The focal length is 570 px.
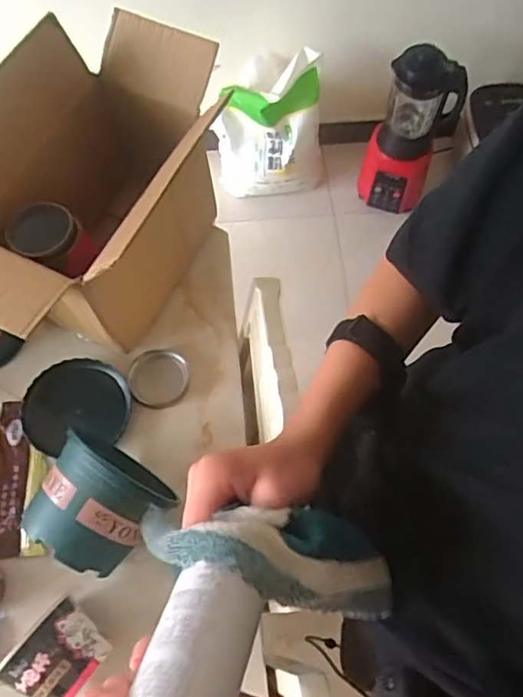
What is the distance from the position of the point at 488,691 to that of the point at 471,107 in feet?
5.606

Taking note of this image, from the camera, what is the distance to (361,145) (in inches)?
79.92

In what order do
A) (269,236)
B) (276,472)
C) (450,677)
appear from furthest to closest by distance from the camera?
(269,236) → (450,677) → (276,472)

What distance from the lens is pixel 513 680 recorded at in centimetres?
33.6

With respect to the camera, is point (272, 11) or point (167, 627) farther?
point (272, 11)

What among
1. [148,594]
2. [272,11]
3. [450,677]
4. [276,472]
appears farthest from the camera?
[272,11]

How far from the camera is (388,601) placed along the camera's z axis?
405mm

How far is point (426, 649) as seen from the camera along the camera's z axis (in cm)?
43.3

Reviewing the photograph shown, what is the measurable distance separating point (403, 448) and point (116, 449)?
37.7 centimetres

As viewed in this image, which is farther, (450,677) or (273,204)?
(273,204)

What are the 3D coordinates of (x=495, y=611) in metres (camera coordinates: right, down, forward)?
(0.139, 0.155, 0.326)

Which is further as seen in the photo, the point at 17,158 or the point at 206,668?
the point at 17,158

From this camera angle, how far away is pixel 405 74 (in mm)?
1500

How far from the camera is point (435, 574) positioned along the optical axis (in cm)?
39.2

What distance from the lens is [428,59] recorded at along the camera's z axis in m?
1.482

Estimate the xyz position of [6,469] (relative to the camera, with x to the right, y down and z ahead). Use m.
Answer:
(-0.304, 0.145, 0.695)

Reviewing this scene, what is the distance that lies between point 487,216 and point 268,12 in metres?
1.491

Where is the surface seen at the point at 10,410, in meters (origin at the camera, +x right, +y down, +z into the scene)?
(-0.311, 0.078, 0.727)

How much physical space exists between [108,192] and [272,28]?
114.0 cm

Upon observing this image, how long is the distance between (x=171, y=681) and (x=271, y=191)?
65.82 inches

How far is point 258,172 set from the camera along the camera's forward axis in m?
1.734

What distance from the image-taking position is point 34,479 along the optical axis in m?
0.690

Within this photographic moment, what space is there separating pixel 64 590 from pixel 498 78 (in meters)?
1.795
